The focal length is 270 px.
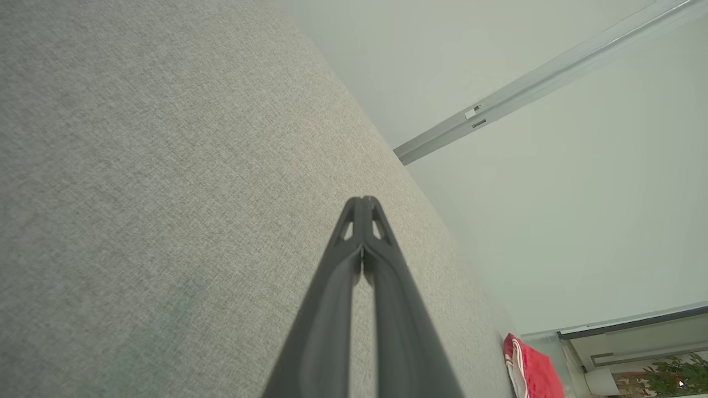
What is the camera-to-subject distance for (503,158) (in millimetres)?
711

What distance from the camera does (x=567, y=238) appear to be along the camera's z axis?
0.786 meters

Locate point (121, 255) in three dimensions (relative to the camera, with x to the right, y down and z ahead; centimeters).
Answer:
(-10.6, 2.9, 12.1)

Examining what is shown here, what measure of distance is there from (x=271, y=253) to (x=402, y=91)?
593 millimetres

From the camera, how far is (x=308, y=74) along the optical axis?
311 mm

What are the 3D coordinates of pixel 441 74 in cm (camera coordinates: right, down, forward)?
(20.4, -27.1, 61.9)

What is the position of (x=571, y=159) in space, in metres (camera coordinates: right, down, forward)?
(0.547, -0.084, 0.663)

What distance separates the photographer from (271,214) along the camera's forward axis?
191 mm

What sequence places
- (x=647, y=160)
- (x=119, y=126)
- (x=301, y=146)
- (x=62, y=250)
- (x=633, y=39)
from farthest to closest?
1. (x=647, y=160)
2. (x=633, y=39)
3. (x=301, y=146)
4. (x=119, y=126)
5. (x=62, y=250)

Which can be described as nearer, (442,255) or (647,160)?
(442,255)

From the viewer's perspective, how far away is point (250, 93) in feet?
0.728

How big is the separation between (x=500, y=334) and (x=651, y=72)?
0.611 m

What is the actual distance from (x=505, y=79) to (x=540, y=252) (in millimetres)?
561

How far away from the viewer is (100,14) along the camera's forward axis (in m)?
0.152

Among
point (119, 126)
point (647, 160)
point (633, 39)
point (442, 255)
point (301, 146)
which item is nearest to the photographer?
point (119, 126)

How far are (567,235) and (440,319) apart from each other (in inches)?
27.72

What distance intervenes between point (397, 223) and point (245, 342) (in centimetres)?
21.5

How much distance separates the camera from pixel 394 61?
0.624 metres

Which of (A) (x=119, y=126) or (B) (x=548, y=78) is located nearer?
(A) (x=119, y=126)

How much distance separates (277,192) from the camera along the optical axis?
0.202m

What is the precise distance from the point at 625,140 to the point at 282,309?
32.63 inches

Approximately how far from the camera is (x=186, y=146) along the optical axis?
0.533 ft

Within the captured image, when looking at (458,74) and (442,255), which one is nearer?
(442,255)
